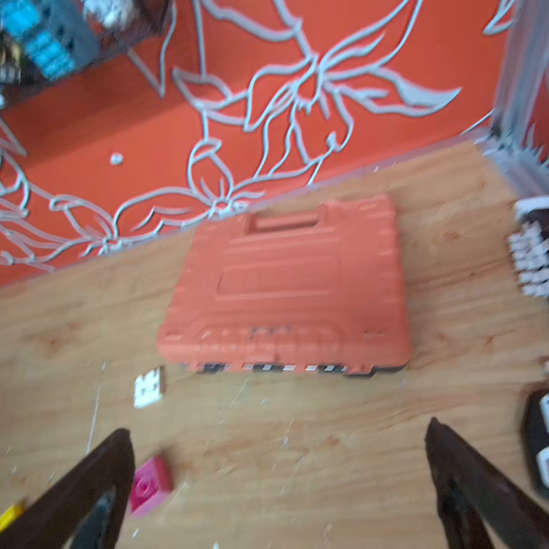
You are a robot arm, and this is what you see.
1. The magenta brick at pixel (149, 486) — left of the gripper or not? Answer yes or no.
Yes
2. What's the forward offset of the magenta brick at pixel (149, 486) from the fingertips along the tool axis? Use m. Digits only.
0.112
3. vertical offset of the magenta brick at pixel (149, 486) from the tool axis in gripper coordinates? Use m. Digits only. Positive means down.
0.217
